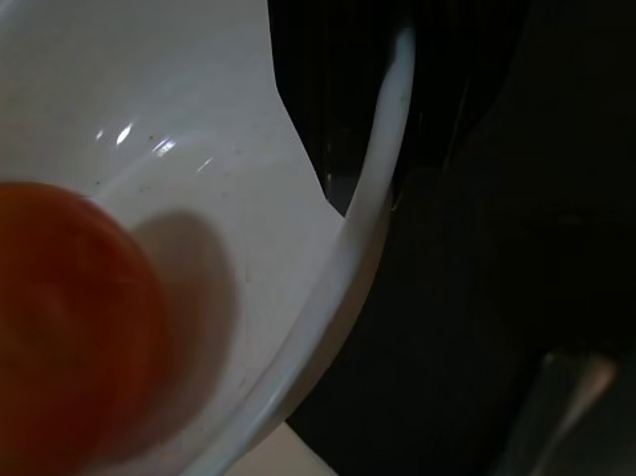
The spot at pixel (259, 352) vs the white bowl at (191, 101): is the first one nearer the camera? True or false?
Answer: true
From the camera, how far is the spot at pixel (393, 137)? No need to be exact. Answer in a sentence.
Answer: The z-distance from the camera to the spot at pixel (393, 137) is 7 cm.
How far does the camera sit from the spot at pixel (360, 98)? No need to be exact. Answer in a sentence.
Answer: Measured from the camera, the spot at pixel (360, 98) is 7 cm away.
The spot at pixel (357, 252) — depth? No need to be exact. Answer in a sentence.
Answer: The distance from the camera to the spot at pixel (357, 252) is 7 cm.
How far back from the lens is the spot at pixel (401, 55)? No need to be exact. Answer in a sentence.
Answer: The estimated depth of the spot at pixel (401, 55) from the camera is 6 cm.
Need the farther of the spot at pixel (251, 330) and the spot at pixel (25, 126) from the camera. Answer in a sentence.
Answer: Measured from the camera, the farther of the spot at pixel (251, 330) and the spot at pixel (25, 126) is the spot at pixel (25, 126).
Q: distance between the white bowl at (191, 101) and the spot at pixel (251, 330)? No need to be exact. Answer in a sentence.
Answer: The estimated distance from the spot at pixel (251, 330) to the white bowl at (191, 101) is 7 cm.
